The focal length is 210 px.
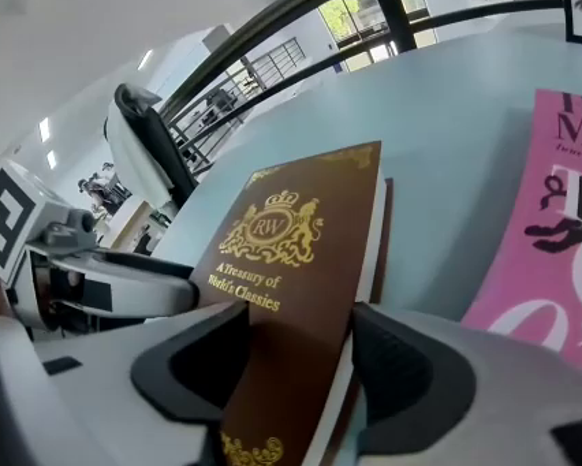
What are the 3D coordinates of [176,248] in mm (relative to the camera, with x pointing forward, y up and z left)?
(360, -32, 212)

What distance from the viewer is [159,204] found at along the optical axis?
2.439ft

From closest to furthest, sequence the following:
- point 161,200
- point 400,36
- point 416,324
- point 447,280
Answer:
point 416,324 < point 447,280 < point 400,36 < point 161,200

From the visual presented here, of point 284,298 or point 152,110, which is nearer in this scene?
point 284,298

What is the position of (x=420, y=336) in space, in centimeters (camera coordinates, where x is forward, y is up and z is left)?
(6.5, -3.9, -4.6)

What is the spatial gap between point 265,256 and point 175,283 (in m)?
0.067

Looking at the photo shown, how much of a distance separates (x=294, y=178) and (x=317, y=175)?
0.068ft

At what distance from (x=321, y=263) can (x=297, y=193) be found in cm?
5.7

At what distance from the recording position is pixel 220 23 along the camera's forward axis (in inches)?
127.03

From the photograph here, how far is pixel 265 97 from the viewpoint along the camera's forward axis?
695 millimetres

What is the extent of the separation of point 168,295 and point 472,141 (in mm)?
287

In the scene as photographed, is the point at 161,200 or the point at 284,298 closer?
the point at 284,298

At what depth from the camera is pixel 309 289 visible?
0.390ft

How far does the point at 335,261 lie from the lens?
4.65 inches

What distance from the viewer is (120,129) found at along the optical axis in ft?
1.884

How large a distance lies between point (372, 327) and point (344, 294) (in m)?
0.027

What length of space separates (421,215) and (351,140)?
157 mm

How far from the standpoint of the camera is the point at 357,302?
0.342ft

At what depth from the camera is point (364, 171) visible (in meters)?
0.131

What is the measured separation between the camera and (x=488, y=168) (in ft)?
0.404

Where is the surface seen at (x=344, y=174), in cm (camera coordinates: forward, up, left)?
(13.7, 4.1, -3.8)

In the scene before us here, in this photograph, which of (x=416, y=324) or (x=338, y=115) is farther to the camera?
(x=338, y=115)

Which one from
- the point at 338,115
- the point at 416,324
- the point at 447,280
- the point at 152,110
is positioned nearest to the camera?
the point at 416,324
